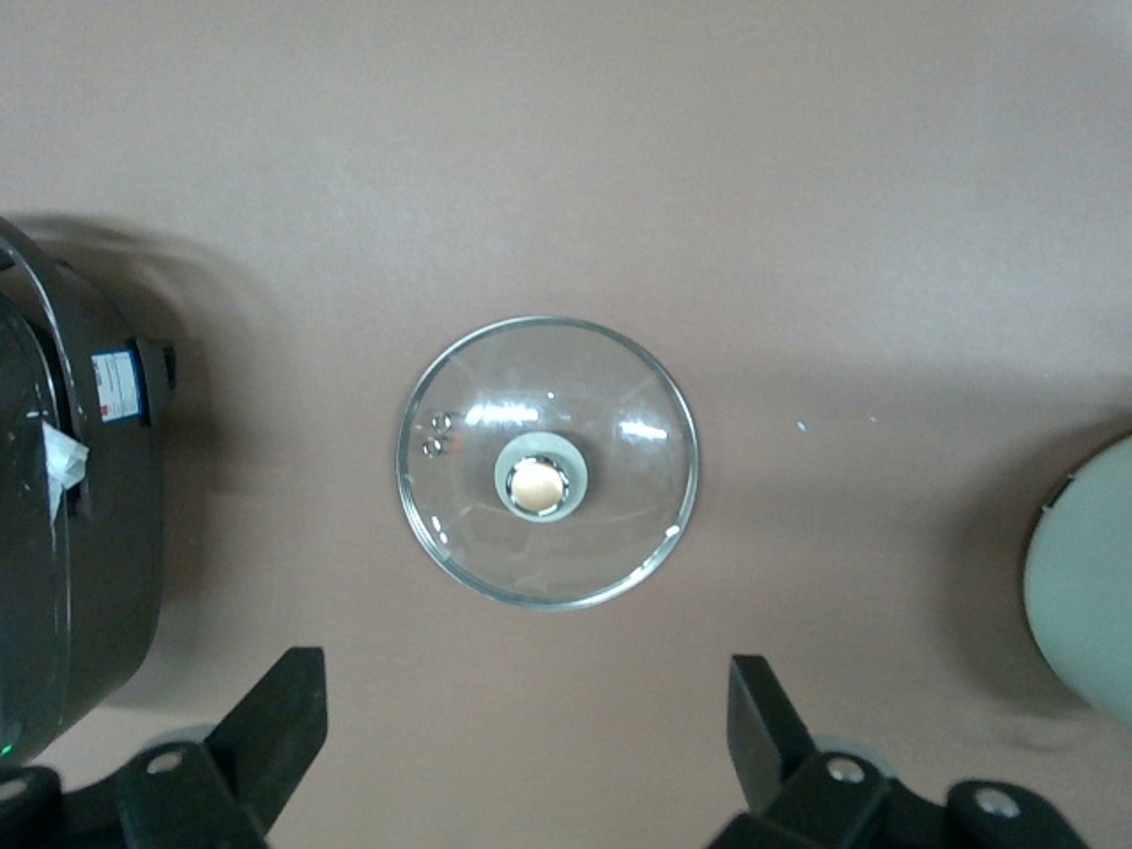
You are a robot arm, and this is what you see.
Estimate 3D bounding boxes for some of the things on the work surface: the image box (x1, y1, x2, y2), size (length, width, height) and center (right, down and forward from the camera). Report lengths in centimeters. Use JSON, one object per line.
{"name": "clear glass lid", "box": [396, 317, 699, 608], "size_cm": [23.4, 23.2, 6.2], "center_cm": [-1.6, 4.0, 52.2]}

